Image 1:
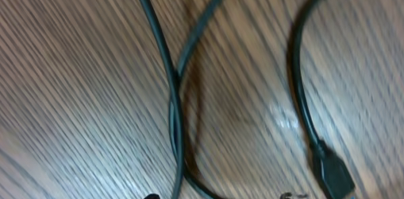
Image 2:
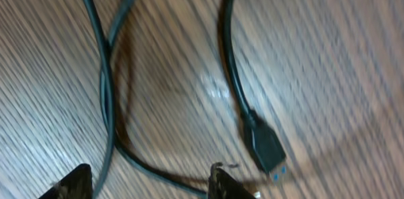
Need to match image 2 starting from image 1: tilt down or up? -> Down.
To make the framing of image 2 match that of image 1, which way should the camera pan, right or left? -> Left.
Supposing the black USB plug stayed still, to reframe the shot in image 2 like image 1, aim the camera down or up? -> Up.
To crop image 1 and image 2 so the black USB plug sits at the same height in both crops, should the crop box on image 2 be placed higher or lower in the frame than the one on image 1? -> Higher.
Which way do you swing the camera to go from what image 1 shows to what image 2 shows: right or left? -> Right.
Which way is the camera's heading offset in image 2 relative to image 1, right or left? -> Right.
